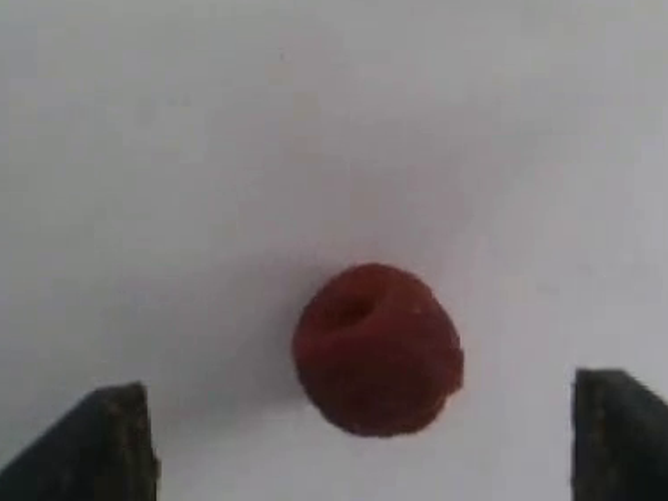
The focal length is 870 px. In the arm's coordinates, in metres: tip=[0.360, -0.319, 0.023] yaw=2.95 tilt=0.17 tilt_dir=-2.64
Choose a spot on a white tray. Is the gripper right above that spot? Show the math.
White tray: at (107, 98)
Spot straight below the gripper: (345, 397)
Error right in the picture ~ -0.036 m
Error up in the picture ~ 0.043 m
Picture right, in the arm's axes = (cos(yaw), sin(yaw)) = (cos(2.95), sin(2.95)) = (-0.982, 0.190)
Picture up, in the arm's axes = (-sin(yaw), cos(yaw)) = (-0.190, -0.982)
Move = error right * picture right + error up * picture up = -0.036 * (-0.982, 0.190) + 0.043 * (-0.190, -0.982) = (0.027, -0.049) m
Goal = tip + move = (0.360, -0.319) + (0.027, -0.049) = (0.387, -0.368) m
Distance to move = sqrt(0.027**2 + (-0.049)**2) = 0.056 m
Lined up (within 0.02 m)? 0.056 >= 0.02, so no
